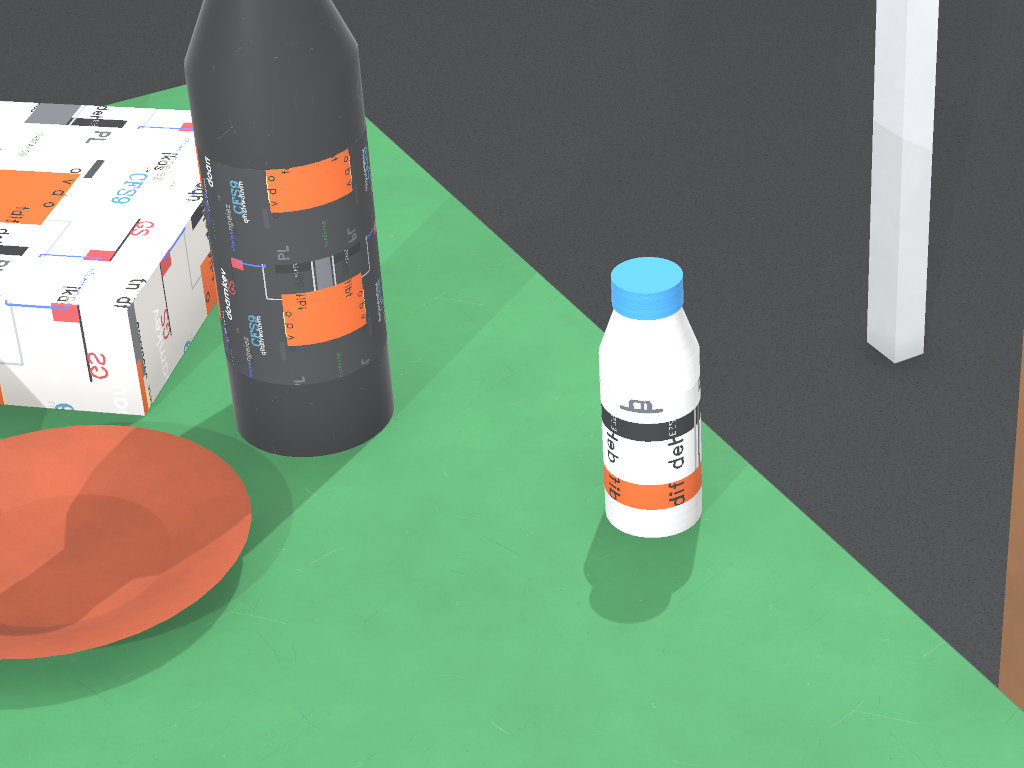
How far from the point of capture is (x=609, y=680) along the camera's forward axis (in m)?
0.951

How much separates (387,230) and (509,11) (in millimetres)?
2484

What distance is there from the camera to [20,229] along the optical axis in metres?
1.173

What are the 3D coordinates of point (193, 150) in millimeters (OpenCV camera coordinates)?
(-166, -122, 1236)

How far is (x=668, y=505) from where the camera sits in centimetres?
102.1

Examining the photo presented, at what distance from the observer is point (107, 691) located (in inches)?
37.91

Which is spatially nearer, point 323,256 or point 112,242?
point 323,256

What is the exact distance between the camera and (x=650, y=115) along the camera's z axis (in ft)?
11.073

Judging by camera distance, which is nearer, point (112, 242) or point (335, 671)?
point (335, 671)

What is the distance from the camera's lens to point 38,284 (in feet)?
3.693

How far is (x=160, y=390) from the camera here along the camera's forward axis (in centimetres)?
115.2

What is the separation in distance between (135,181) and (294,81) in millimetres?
236

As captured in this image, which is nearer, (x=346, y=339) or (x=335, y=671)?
(x=335, y=671)

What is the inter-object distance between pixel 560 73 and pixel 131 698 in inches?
103.42

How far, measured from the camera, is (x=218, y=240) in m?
1.053

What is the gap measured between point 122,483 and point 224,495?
0.056m

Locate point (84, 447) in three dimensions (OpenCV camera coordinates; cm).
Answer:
(-19.7, 2.9, 108.9)
